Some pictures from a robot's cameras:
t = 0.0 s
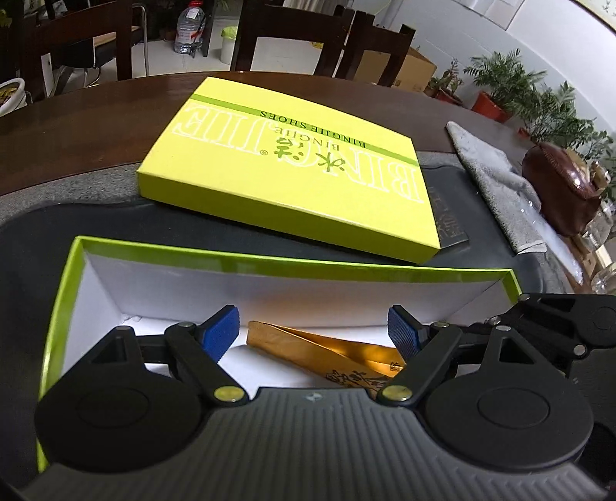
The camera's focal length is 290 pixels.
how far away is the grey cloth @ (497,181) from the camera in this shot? 0.469 metres.
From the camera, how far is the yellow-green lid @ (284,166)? 0.260 metres.
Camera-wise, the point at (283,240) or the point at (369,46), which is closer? The point at (283,240).
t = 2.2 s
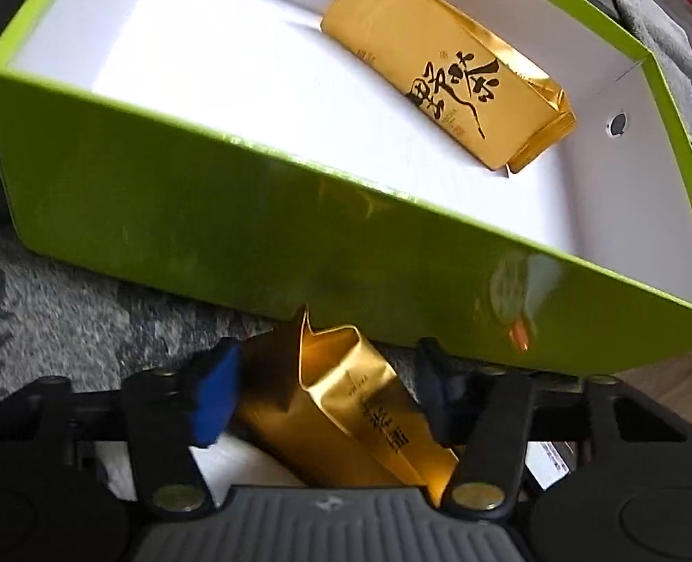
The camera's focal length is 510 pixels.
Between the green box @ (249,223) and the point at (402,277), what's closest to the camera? The green box @ (249,223).
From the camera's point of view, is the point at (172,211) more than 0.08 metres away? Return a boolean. True
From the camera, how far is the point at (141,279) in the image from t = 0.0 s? 0.135 metres.
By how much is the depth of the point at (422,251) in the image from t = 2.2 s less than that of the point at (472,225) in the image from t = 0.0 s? 0.242 metres.
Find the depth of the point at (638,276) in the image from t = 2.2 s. 0.251 metres.
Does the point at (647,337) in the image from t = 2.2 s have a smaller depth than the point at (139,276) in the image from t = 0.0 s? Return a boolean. False
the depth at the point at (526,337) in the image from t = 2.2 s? 0.192 metres.
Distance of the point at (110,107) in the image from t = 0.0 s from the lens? 0.281 metres.
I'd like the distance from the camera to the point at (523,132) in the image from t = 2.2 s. 0.247 metres.
